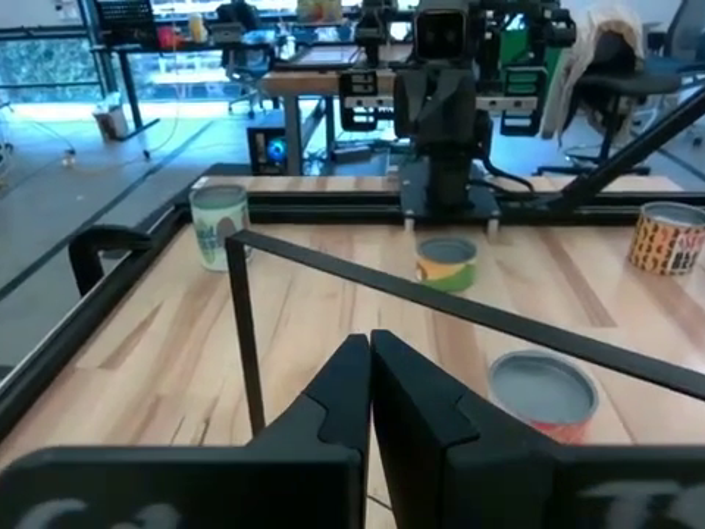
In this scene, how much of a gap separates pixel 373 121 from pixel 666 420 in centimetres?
34.6

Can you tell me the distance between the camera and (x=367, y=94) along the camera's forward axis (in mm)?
461

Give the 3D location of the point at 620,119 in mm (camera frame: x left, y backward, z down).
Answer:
(-1640, -3020, -888)

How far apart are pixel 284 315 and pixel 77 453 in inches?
17.24

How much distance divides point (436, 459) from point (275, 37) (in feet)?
13.287

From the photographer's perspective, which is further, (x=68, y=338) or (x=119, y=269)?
(x=119, y=269)

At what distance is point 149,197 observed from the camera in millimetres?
2883

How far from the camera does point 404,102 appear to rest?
426 mm

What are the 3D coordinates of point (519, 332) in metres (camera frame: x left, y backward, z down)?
(-0.053, -0.156, 0.022)

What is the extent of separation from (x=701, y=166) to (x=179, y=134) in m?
3.927

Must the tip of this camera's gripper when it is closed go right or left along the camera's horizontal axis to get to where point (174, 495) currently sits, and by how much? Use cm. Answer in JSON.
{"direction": "left", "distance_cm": 1.6}

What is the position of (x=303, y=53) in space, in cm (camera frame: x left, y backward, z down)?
(23.8, -226.1, -100.5)

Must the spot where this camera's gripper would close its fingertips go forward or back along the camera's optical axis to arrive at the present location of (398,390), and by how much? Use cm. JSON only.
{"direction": "back", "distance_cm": 3.1}

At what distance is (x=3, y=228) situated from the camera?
99.88 inches

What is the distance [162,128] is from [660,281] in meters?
4.459

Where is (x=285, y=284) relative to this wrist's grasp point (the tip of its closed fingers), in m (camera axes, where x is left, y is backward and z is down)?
(0.077, -0.407, 0.002)

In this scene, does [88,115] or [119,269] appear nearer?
[119,269]

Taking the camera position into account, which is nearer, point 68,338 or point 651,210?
point 68,338

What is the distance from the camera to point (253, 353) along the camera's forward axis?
25.1 cm

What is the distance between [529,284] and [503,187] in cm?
22.2

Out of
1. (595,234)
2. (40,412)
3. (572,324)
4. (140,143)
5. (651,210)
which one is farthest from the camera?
(140,143)

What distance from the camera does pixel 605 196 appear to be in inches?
26.27

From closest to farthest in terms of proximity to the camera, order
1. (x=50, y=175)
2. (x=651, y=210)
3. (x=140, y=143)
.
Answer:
(x=651, y=210)
(x=50, y=175)
(x=140, y=143)

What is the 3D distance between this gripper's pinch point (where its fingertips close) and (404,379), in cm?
3.0

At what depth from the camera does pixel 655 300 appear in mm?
487

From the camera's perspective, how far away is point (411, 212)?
2.045 feet

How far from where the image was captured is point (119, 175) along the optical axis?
3228 mm
